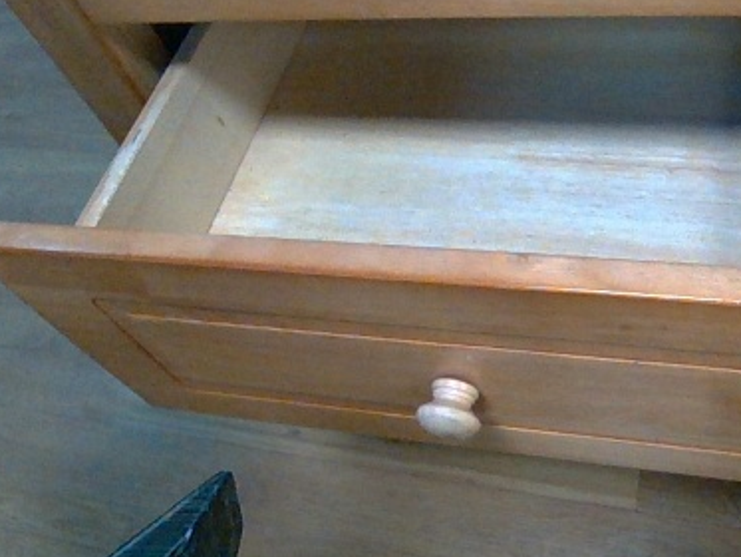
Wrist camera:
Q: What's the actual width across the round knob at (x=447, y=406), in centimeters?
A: Somewhere near 2.1 cm.
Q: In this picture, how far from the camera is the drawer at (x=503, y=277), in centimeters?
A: The depth is 24.5 cm.
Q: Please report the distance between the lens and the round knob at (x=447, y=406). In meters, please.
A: 0.298 m, roughly.
